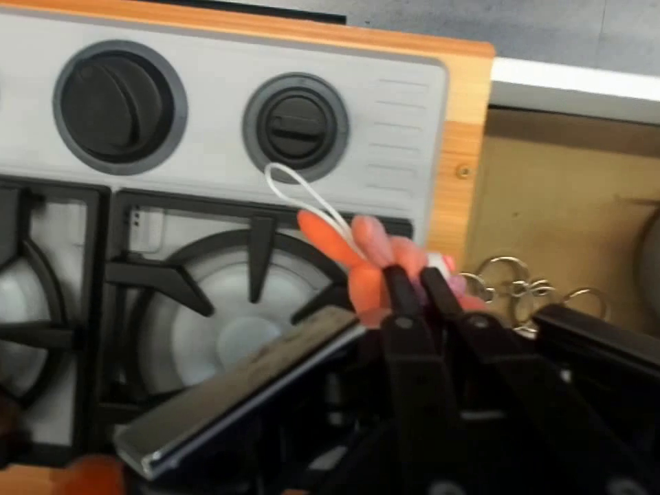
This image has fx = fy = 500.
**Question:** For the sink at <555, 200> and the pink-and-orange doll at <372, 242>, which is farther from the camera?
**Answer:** the sink

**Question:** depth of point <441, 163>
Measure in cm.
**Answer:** 24.5cm

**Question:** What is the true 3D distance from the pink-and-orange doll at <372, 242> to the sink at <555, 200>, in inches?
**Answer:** 8.8in

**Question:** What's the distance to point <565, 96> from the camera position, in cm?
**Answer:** 26.9cm

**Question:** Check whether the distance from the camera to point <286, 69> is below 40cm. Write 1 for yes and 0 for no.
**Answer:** 1

